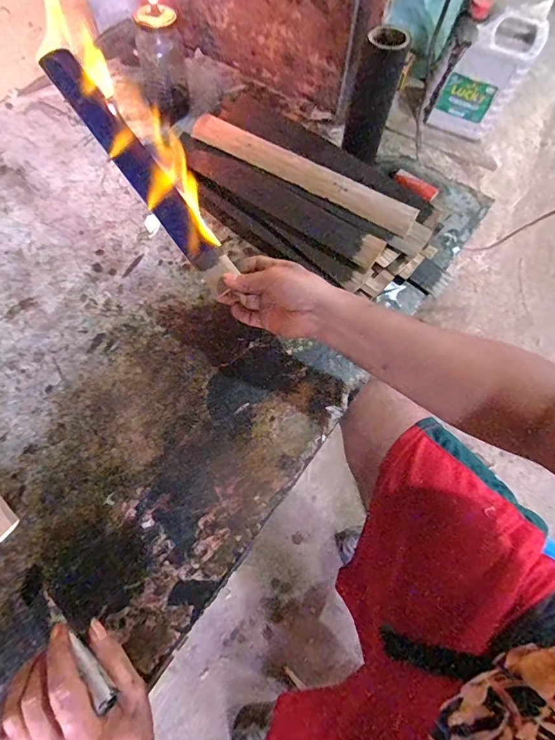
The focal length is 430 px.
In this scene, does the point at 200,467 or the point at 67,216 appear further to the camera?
the point at 67,216

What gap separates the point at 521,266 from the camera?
3.500 ft

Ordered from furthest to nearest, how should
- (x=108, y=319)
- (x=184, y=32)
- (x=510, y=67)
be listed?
(x=510, y=67) → (x=184, y=32) → (x=108, y=319)

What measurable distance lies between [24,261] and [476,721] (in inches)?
26.95

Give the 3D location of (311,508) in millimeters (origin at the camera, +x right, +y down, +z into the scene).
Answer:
(74, 308, 959)

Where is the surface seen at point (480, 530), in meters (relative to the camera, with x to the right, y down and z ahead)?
(0.229, 0.181, 0.501)

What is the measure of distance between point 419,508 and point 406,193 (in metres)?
0.406

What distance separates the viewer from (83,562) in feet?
1.349

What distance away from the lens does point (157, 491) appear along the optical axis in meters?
0.449

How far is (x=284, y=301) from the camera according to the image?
45.2 cm

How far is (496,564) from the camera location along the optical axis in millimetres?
484

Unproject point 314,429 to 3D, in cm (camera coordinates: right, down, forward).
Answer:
(4.1, 6.7, 48.8)

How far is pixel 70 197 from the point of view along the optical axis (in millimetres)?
610

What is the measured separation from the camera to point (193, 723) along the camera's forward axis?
77.6 cm

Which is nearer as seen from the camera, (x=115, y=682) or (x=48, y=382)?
(x=115, y=682)

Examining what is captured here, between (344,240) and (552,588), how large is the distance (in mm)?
450

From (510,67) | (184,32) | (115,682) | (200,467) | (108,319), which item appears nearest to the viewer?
(115,682)

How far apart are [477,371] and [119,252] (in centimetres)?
46.7

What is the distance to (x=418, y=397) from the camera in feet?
1.402

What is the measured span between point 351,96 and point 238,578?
0.905 m

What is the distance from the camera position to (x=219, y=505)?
17.54 inches

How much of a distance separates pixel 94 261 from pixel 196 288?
146 mm

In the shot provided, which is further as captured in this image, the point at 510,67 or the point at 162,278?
the point at 510,67
